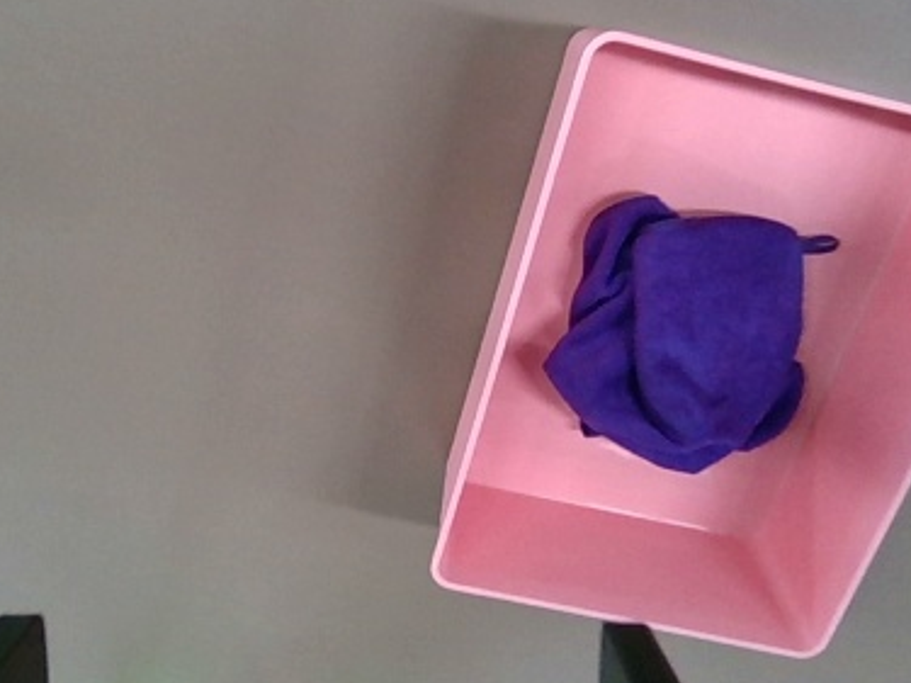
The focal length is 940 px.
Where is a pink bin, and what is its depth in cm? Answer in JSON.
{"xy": [747, 550], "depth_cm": 63.6}
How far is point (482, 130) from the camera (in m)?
0.541
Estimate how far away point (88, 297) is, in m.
0.588
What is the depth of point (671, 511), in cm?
63.9
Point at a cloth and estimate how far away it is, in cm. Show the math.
Pixel: (671, 365)
Opposite edges: (653, 459), (714, 216)
Span in pixels = sqrt((714 - 653)^2 + (459 - 216)^2) = 251 px
Physical span: about 14.9 cm
Depth = focal length * physical span / span in pixels = 940 * 14.9 / 251 = 55.8 cm
